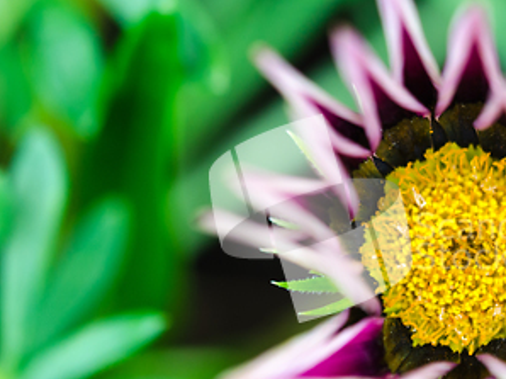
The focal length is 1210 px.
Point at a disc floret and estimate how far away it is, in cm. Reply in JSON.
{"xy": [469, 248], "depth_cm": 13.0}
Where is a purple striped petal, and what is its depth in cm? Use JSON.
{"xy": [306, 367], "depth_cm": 10.9}
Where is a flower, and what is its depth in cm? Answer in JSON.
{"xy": [466, 231], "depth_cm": 13.1}
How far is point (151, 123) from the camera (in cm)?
15.4
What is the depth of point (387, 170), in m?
0.135
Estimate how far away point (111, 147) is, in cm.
15.7
